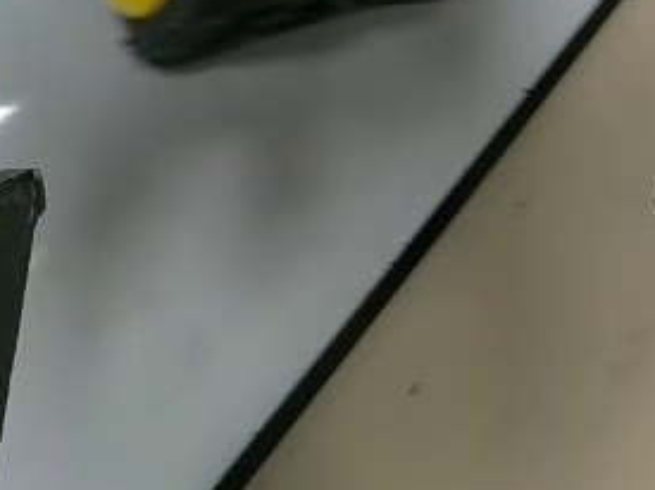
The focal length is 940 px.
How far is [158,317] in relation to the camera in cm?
17.8

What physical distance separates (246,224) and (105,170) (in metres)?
0.030

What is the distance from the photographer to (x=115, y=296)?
0.575 feet

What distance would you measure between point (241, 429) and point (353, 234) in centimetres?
4.5

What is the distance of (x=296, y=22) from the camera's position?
153 millimetres

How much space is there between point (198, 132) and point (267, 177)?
0.017 m

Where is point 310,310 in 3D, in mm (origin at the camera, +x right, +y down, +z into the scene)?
(-4, 13, 192)

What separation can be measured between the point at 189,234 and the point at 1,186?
0.289ft

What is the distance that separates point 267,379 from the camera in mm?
186

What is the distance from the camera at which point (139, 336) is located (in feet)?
0.577

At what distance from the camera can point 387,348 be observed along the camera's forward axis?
0.671 feet

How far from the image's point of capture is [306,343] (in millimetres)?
190

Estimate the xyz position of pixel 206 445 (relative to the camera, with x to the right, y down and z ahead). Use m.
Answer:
(-0.023, 0.037, 0.179)

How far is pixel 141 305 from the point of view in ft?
0.580

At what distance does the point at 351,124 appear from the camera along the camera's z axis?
0.645 ft

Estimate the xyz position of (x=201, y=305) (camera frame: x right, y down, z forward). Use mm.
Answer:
(-24, 11, 182)
